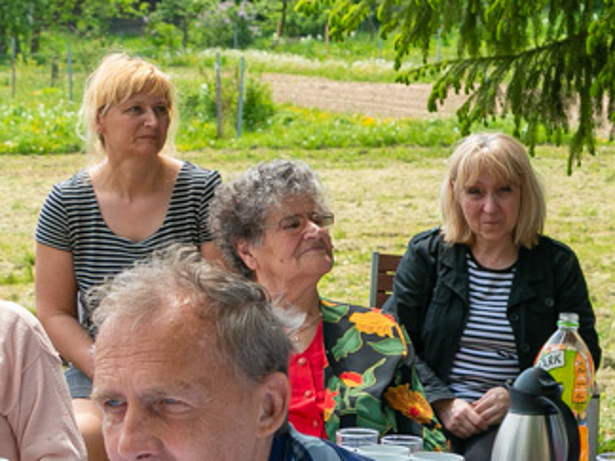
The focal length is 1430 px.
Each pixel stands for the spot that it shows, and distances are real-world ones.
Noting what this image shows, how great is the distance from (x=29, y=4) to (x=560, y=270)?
13.4 meters

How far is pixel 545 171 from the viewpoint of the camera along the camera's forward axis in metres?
13.5

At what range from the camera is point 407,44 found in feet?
18.4

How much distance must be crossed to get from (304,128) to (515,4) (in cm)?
876

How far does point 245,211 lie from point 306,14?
229 centimetres

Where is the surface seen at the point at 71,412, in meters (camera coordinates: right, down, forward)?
(-0.57, 0.44, 3.55)

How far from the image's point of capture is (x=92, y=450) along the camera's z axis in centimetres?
414

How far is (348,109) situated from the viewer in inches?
578

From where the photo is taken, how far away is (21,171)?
13095 mm

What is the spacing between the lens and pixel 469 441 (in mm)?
4014

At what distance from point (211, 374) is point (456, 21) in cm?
401

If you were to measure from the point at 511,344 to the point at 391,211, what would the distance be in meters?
7.97

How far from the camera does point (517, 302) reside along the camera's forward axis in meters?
4.24

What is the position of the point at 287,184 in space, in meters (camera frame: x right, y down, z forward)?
(-0.05, -0.11, 3.47)

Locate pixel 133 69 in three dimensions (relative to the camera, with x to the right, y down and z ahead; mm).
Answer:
(-559, -525, 4793)

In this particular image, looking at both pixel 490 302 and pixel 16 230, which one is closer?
pixel 490 302

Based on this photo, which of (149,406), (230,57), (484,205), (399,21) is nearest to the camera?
(149,406)

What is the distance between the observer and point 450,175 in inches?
171

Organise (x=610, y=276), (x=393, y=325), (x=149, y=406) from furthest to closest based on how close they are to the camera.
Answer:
(x=610, y=276) > (x=393, y=325) > (x=149, y=406)

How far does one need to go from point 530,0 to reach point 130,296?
3870mm

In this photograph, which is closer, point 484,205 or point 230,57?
point 484,205

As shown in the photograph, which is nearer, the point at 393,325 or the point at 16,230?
the point at 393,325

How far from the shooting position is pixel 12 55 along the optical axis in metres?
16.3
